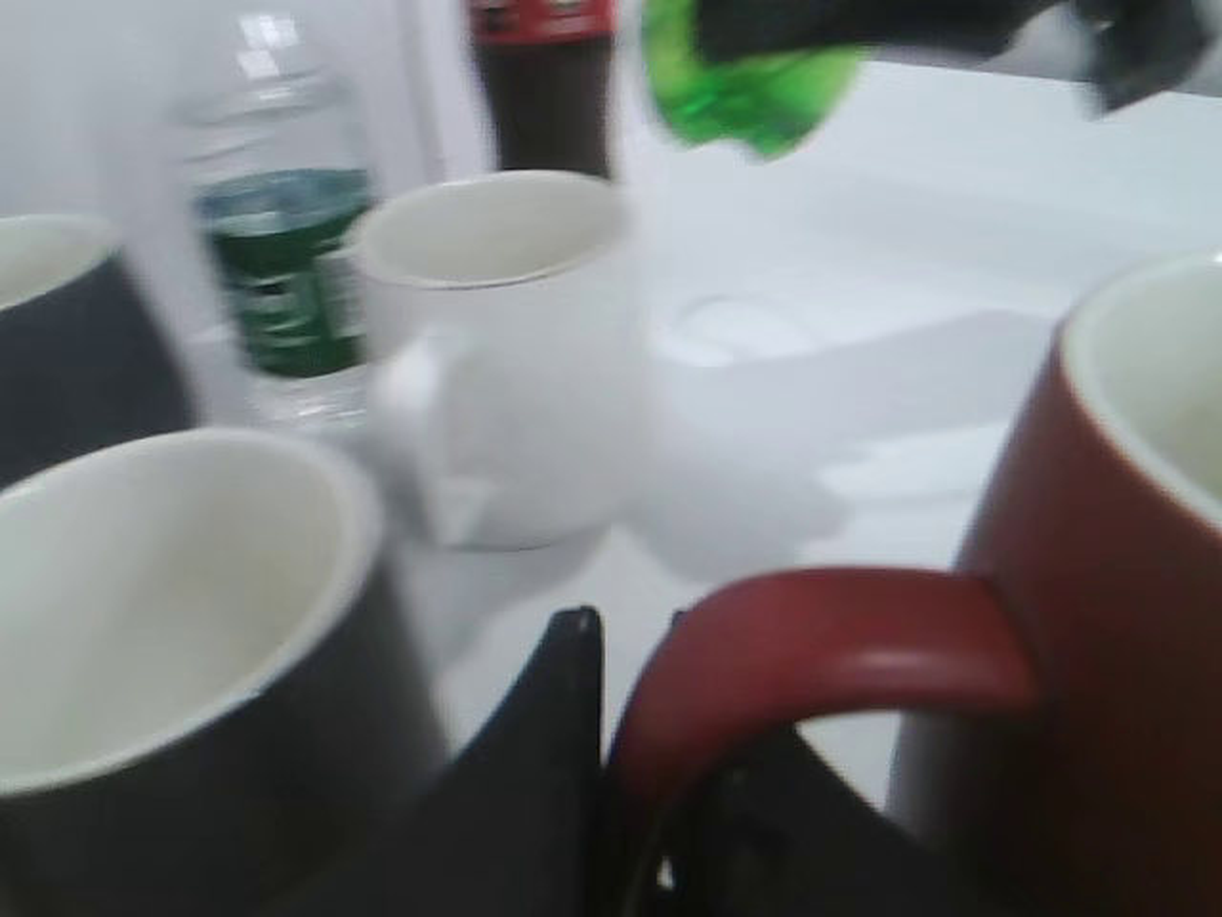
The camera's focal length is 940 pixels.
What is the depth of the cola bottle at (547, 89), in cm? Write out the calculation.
Real span: about 5.0 cm
Edges: (482, 89), (610, 89)
Span in pixels = 610 - 482 = 128 px
Depth = focal length * real span / span in pixels = 940 * 5.0 / 128 = 36.7 cm
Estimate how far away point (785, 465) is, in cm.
30.6
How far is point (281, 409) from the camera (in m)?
0.33
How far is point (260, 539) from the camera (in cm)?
18.8
